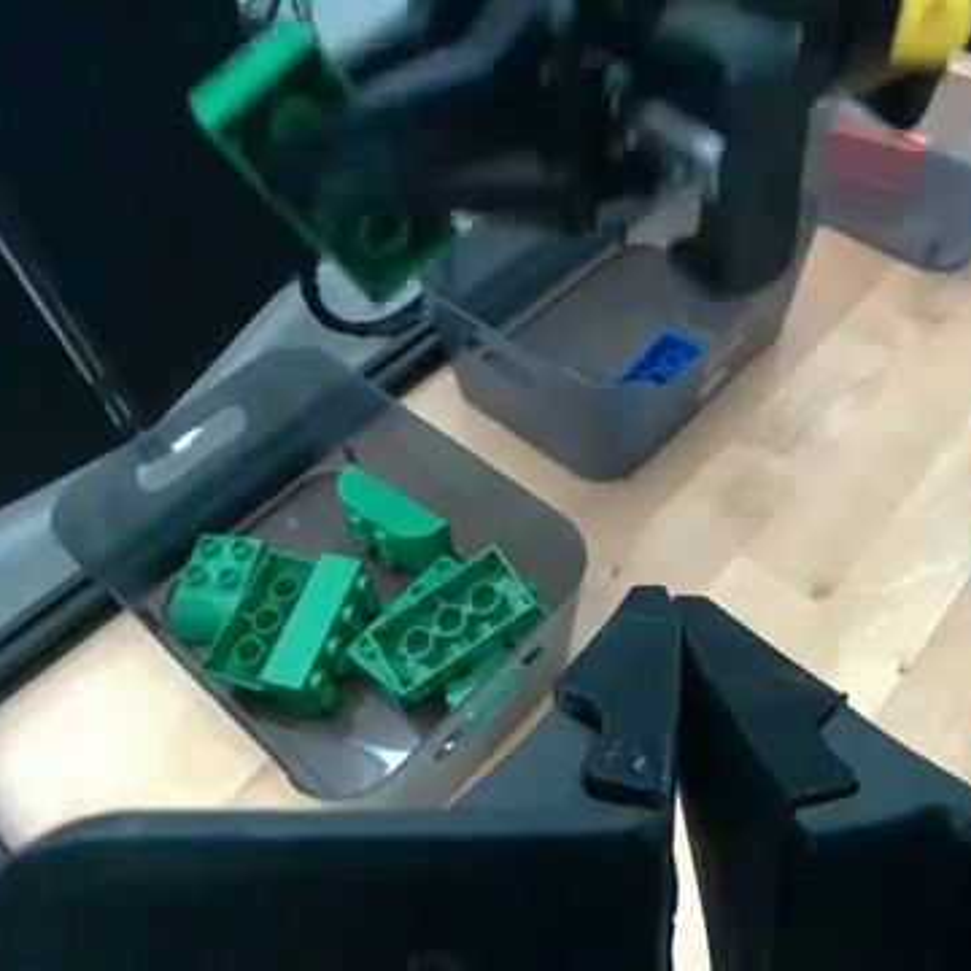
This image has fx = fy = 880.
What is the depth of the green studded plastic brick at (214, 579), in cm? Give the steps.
Physical size ≈ 5.2 cm
Endpoints: (183, 642), (235, 539)
Size in the image = √((235 - 183)² + (642 - 539)²) = 115 px
Depth = focal length · physical size / size in the image = 880 · 5.2 / 115 = 39.8 cm
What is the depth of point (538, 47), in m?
0.202
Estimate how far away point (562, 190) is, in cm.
22.3
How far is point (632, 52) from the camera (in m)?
0.197
